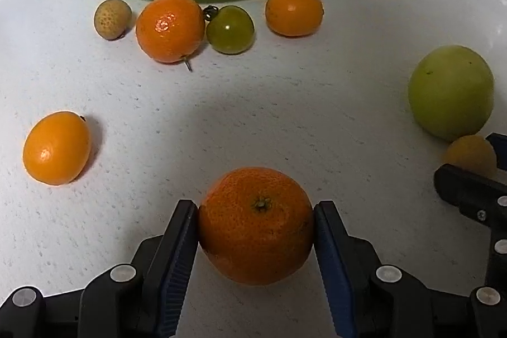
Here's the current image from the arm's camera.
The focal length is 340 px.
Which is further off, the bench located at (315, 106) or the orange?
Answer: The bench.
Jaw opening for the orange?
Answer: Roughly 3.7 centimetres.
